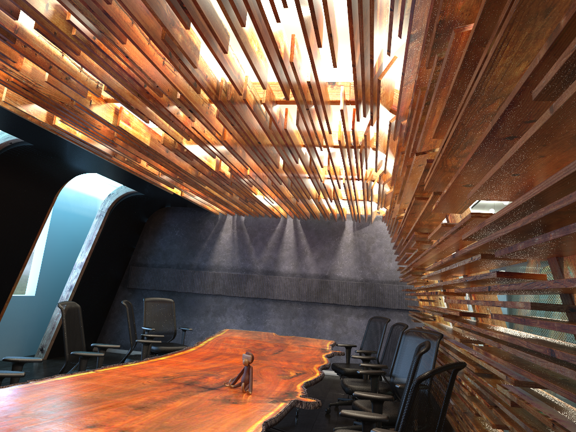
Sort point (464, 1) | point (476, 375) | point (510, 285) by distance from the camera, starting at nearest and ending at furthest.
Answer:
point (464, 1) < point (510, 285) < point (476, 375)

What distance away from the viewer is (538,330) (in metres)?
5.04

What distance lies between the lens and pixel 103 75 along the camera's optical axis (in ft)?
12.0

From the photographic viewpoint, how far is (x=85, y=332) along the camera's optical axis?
1025 cm

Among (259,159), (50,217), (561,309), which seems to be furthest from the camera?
(50,217)

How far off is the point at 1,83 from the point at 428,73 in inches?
130

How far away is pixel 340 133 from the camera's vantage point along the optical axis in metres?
4.77

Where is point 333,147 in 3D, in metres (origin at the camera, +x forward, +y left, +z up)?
(5.60, -0.52, 0.78)

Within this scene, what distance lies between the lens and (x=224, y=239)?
10.7 meters

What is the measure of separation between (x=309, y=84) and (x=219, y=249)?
7.61 metres

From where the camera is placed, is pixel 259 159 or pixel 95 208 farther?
pixel 95 208

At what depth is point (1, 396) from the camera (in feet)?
9.59

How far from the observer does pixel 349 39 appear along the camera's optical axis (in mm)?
4037

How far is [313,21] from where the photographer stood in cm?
261

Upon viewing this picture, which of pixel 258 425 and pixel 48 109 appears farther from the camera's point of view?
pixel 48 109

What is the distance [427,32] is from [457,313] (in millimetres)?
1969

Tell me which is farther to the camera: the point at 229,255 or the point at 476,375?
the point at 229,255

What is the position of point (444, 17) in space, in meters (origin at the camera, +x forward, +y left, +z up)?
(1.99, -0.66, 0.83)

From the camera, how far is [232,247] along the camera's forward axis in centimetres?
1068

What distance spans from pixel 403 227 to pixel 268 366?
90.3 inches

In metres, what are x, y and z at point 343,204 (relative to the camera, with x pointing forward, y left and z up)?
(9.04, -1.00, 0.21)

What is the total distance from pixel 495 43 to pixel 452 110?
0.87 meters

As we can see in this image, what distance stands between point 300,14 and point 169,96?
1700mm
